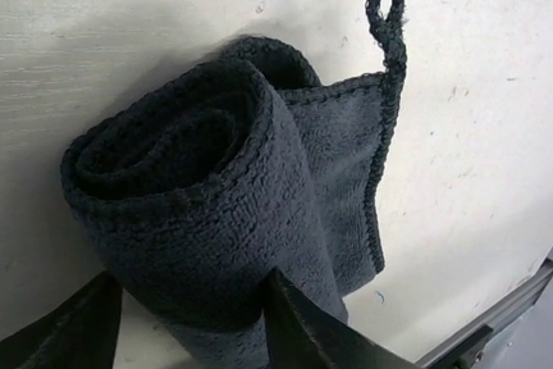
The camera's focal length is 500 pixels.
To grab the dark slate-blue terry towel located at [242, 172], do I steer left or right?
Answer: right
